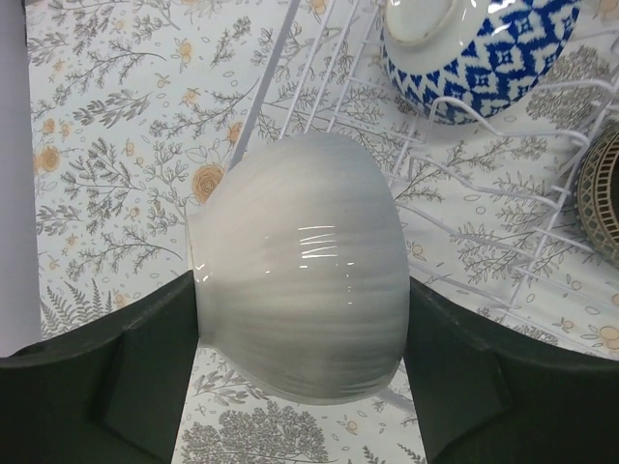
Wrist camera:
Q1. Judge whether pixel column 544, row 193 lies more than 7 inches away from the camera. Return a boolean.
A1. True

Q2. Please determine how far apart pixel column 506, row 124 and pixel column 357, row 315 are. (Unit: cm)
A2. Roughly 23.5 centimeters.

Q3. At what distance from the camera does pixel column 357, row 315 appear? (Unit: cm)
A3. 11.7 centimeters.

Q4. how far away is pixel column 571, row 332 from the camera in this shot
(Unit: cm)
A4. Depth: 26.6 centimeters.

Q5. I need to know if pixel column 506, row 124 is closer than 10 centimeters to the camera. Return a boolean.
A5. False

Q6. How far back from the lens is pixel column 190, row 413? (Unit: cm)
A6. 37.4 centimeters.

